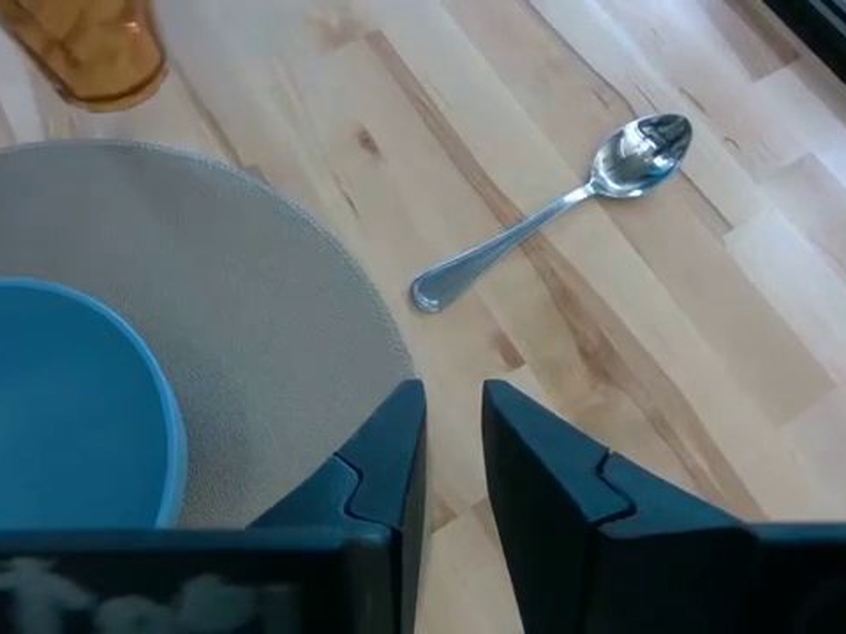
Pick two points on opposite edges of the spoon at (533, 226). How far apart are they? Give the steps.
True span ≈ 17.9 cm
Edge pixels: (417, 304), (688, 124)
Span in pixels = sqrt((688 - 417)^2 + (304 - 124)^2) = 325 px
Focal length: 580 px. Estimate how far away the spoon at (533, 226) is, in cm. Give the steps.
Distance = focal length * true span / span in pixels = 580 * 17.9 / 325 = 31.9 cm
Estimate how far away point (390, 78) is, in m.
0.346
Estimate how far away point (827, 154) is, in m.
0.337
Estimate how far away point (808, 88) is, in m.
0.351
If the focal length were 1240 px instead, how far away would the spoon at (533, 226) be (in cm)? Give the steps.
Distance = focal length * true span / span in pixels = 1240 * 17.9 / 325 = 68.3 cm
